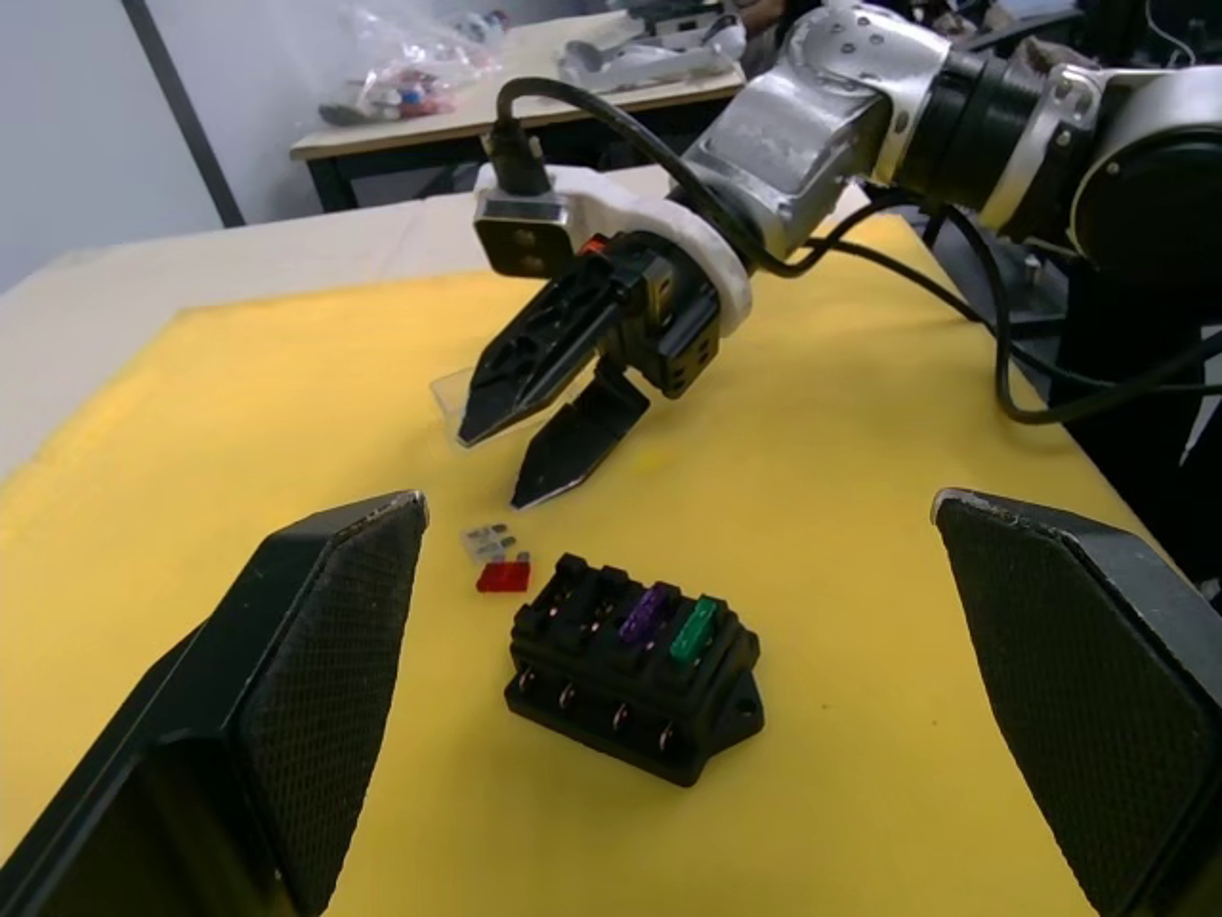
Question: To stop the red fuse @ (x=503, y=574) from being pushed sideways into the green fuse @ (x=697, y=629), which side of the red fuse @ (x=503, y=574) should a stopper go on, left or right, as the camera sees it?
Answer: right

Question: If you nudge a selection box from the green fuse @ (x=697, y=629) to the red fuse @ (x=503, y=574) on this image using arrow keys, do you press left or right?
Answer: left

